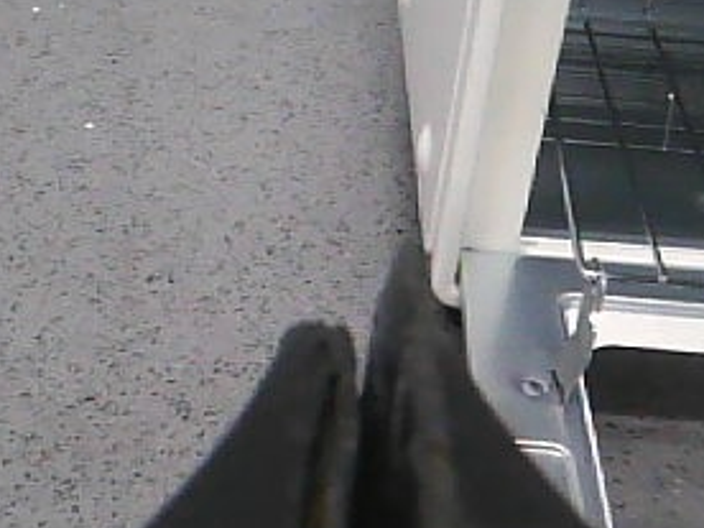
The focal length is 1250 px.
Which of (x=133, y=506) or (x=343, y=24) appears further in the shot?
(x=343, y=24)

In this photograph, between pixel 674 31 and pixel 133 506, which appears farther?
pixel 674 31

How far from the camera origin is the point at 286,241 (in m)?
0.449

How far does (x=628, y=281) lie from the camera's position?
1.252 ft

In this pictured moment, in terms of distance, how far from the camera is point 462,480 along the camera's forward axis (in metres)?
0.089

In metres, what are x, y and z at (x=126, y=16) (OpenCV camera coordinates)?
(-0.104, -0.114, 0.570)

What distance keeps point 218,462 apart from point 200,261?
345mm

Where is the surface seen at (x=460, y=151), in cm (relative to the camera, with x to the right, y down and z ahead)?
(3.1, -3.2, 35.8)

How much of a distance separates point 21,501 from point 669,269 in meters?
0.200

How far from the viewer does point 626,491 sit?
0.370m

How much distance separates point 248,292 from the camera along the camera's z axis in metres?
0.424

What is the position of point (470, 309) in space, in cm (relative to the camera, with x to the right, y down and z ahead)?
(3.5, 1.3, 36.7)

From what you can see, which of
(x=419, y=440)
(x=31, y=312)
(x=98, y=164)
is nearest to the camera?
(x=419, y=440)

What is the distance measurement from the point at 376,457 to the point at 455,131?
9.96 inches

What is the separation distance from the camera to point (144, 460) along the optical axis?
1.188 feet

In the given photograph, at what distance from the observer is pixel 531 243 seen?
1.281ft

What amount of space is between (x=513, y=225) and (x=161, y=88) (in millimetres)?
204

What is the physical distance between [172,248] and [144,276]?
0.060ft

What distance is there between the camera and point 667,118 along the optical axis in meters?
0.487

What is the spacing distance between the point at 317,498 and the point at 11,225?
0.371 m

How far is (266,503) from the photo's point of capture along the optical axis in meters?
0.086

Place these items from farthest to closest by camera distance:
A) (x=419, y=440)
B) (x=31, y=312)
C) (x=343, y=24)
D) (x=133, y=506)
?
1. (x=343, y=24)
2. (x=31, y=312)
3. (x=133, y=506)
4. (x=419, y=440)

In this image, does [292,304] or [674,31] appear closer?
[292,304]
